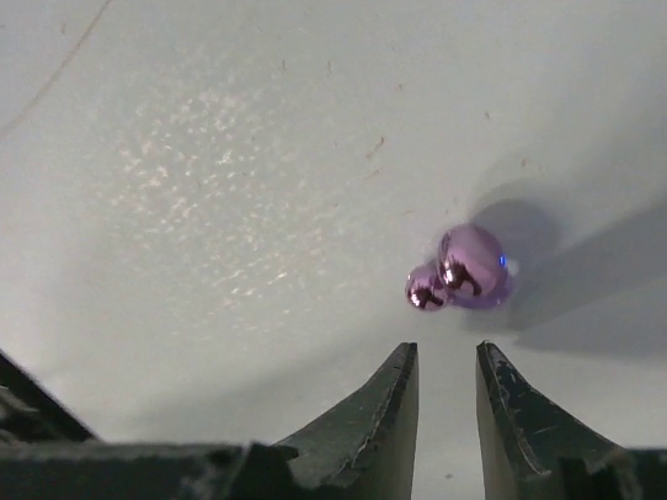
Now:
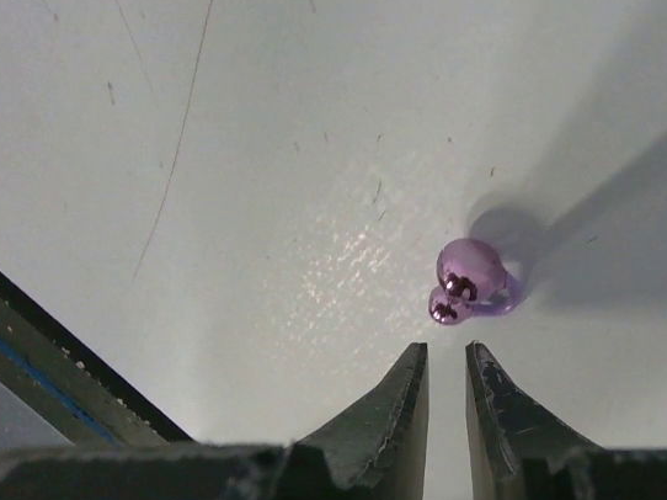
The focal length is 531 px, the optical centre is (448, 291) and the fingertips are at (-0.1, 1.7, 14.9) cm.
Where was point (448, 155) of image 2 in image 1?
[477, 131]
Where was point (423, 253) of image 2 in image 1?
[411, 226]
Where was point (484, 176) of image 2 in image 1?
[512, 165]
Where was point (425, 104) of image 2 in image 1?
[471, 66]
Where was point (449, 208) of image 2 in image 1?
[459, 188]
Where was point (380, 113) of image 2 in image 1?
[411, 61]
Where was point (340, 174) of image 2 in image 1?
[333, 115]
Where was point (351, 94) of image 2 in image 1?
[379, 26]
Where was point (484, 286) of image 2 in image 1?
[486, 282]
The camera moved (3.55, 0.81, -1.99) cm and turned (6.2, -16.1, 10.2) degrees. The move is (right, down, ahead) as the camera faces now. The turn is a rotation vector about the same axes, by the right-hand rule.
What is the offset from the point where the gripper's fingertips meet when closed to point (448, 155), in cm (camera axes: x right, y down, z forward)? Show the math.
Match in image 1: (477, 131)
Lens distortion: small
Corrected for the turn = (477, 131) rotated by (-6.2, 16.1, -10.2) degrees = (604, 170)
Shift in x = 604 - 448 = 156 px
Pixels from centre = 604 - 448 = 156 px
Depth = (focal length × move right - pixels from centre × move ahead) / shift = (531 × 3.55 - 156 × (-1.99)) / 156 = (1885.05 - (-310.44)) / 156 = 2195.49 / 156 = 14.1 cm
Right of the camera = (x - centre x) × depth / focal length = (448 - 448) × 14.1 / 531 = 0.0 cm
Down from the camera = (y - centre y) × depth / focal length = (155 - 291) × 14.1 / 531 = -3.6 cm
Offset = (right, down, depth) - fingertips = (0.0, -3.6, 14.1) - (-0.1, 1.7, 14.9) = (0.1, -5.3, -0.8) cm
Between the fingers? no
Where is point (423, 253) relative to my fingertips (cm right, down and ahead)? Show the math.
Match in image 1: (411, 226)
Lens distortion: small
Corrected for the turn = (411, 226) rotated by (-6.2, 16.1, -10.2) degrees = (555, 277)
Shift in x = 555 - 423 = 132 px
Pixels from centre = 555 - 448 = 107 px
Depth = (focal length × move right - pixels from centre × move ahead) / shift = (531 × 3.55 - 107 × (-1.99)) / 132 = (1885.05 - (-212.93)) / 132 = 2097.98 / 132 = 15.9 cm
Right of the camera = (x - centre x) × depth / focal length = (423 - 448) × 15.9 / 531 = -0.7 cm
Down from the camera = (y - centre y) × depth / focal length = (253 - 291) × 15.9 / 531 = -1.1 cm
Offset = (right, down, depth) - fingertips = (-0.7, -1.1, 15.9) - (-0.1, 1.7, 14.9) = (-0.6, -2.8, 1.0) cm
Between the fingers? no
